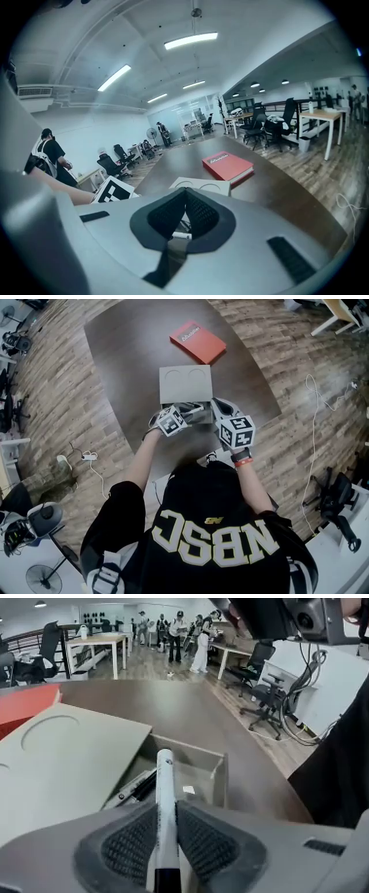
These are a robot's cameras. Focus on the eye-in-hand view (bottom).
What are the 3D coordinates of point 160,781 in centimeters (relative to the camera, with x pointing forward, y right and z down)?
(11.9, -1.9, 3.0)

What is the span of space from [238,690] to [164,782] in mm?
3148

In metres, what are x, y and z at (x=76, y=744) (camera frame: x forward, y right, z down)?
(0.134, -0.117, 0.001)

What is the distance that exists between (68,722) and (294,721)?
2996mm

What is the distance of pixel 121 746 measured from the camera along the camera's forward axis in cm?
14.6

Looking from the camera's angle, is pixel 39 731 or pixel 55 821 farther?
pixel 39 731

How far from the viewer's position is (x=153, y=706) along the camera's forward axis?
321 mm

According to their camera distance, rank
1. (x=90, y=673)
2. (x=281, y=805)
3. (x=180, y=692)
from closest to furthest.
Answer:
(x=281, y=805) < (x=180, y=692) < (x=90, y=673)

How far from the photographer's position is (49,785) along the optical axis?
9.4 cm

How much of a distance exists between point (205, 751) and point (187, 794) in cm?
5.6

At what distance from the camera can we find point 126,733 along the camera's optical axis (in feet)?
0.53

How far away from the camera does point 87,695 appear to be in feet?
1.03

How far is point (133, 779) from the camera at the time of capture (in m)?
0.16

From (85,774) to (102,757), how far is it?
25 mm

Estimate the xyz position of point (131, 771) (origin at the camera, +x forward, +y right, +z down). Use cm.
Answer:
(17.1, -6.3, 3.3)

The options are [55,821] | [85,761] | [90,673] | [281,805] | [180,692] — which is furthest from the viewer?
[90,673]

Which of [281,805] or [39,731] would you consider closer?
[39,731]

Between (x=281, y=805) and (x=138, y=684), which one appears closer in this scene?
(x=281, y=805)

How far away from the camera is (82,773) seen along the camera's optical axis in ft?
0.37

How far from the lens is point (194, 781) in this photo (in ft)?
0.61

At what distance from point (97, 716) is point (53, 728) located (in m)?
0.06

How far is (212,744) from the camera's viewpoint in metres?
0.26
